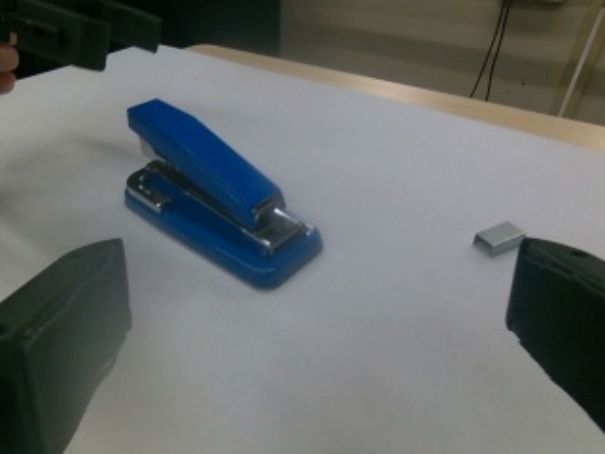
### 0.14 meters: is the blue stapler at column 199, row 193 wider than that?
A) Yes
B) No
B

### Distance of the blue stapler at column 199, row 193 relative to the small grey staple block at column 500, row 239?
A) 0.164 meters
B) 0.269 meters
A

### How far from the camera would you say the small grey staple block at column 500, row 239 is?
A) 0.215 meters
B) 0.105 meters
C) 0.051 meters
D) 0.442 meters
A

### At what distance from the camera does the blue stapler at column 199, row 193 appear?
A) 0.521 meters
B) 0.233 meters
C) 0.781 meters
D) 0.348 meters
B

